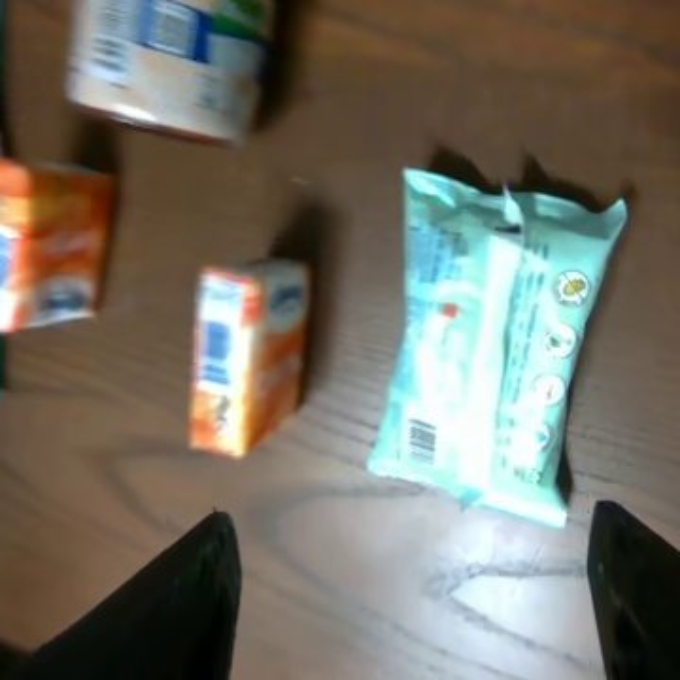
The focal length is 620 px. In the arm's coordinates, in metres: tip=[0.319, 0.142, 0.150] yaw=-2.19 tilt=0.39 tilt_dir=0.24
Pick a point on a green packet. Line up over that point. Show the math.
Green packet: at (507, 254)
Going straight down, the gripper lands at: (517, 370)
Offset right in the image ≈ -0.005 m
Offset up in the image ≈ 0.043 m
Image right, in the arm's axes = (cos(yaw), sin(yaw)) = (cos(-2.19), sin(-2.19)) = (-0.580, -0.814)
Image up, in the arm's axes = (-sin(yaw), cos(yaw)) = (0.814, -0.580)
Move = offset right × image right + offset up × image up = -0.005 × (-0.580, -0.814) + 0.043 × (0.814, -0.580) = (0.038, -0.021) m
New position = tip + move = (0.319, 0.142) + (0.038, -0.021) = (0.357, 0.121) m
Length of the move = √(0.038² + (-0.021)²) = 0.043 m
Lined up before the move (within 0.02 m)? 0.043 ≥ 0.02, so no
